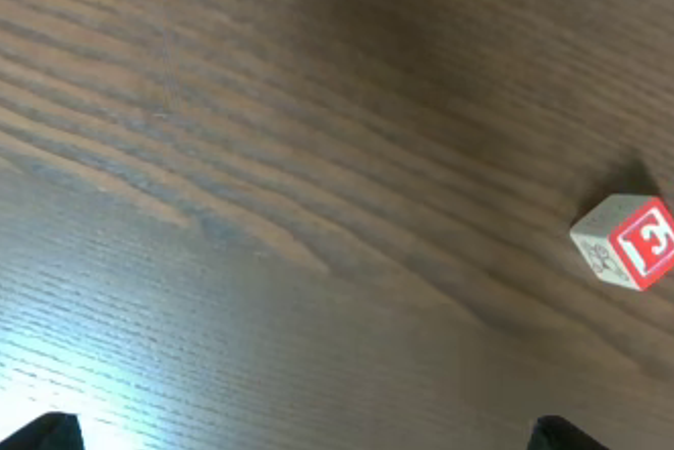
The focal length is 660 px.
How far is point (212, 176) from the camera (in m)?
0.283
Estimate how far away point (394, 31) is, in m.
0.290
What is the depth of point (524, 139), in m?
0.302
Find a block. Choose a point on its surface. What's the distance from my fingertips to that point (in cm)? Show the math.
Where the fingertips would meet: at (292, 448), depth ≈ 9.5 cm
Block: at (630, 241), depth ≈ 27.9 cm
Forward = object depth - fingertip depth = 27.9 - 9.5 = 18.4 cm
Right of the fingertips ≈ 14.1 cm
Down from the fingertips ≈ -2.2 cm
Total distance = √(forward² + right² + down²) = √(18.4² + 14.1² + (-2.2)²) = 23.3 cm
